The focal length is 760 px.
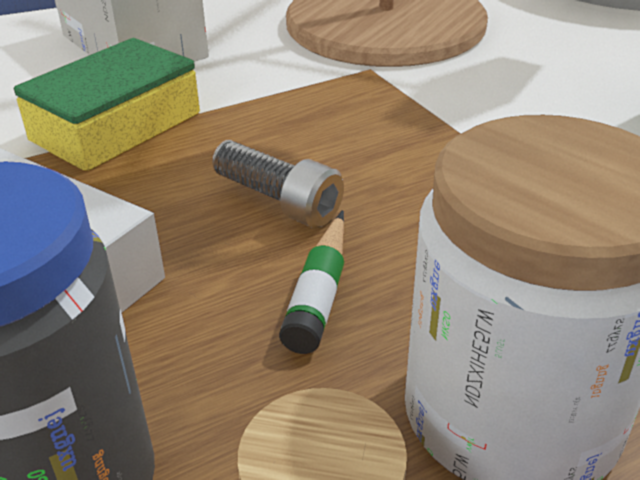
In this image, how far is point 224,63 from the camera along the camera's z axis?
0.535 metres

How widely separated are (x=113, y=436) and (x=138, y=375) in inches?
3.19

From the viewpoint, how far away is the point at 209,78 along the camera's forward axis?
0.517 m

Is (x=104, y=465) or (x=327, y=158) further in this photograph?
(x=327, y=158)

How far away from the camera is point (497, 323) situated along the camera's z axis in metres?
0.211

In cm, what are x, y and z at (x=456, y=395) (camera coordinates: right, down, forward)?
(4.3, 4.9, 23.8)

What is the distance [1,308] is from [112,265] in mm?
139

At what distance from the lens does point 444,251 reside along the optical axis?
0.220 m

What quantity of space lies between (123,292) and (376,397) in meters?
0.118

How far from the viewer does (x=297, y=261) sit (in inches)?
14.14

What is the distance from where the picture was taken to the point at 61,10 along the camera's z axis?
55.8cm

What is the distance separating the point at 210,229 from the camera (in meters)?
0.380

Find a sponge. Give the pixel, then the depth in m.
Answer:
(108, 102), 0.414 m

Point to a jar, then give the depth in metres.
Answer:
(528, 301), 0.203 metres

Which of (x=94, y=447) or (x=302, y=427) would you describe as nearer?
(x=94, y=447)

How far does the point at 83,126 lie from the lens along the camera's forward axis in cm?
40.7

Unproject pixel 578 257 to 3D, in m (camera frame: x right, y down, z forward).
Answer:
(0.065, 0.004, 0.193)

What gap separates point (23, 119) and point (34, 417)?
11.21 inches

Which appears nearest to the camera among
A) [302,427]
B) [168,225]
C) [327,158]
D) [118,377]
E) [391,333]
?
[118,377]
